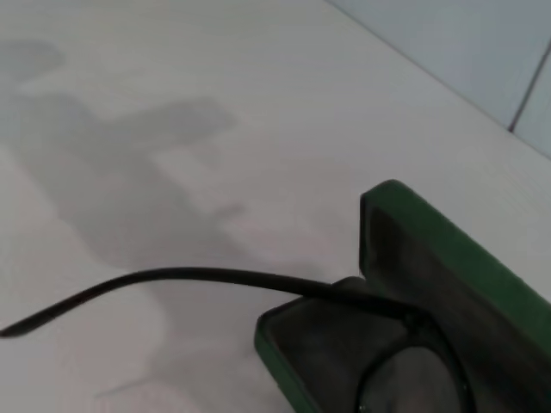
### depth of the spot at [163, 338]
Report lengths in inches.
Somewhere near 9in.

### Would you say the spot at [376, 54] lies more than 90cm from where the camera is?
No.

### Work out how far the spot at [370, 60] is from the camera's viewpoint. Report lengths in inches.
Looks like 19in.

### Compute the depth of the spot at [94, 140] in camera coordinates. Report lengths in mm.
It's 335mm away.

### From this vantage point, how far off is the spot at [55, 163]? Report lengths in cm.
Roughly 31cm from the viewpoint.

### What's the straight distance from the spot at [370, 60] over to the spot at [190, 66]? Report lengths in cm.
Close to 16cm.

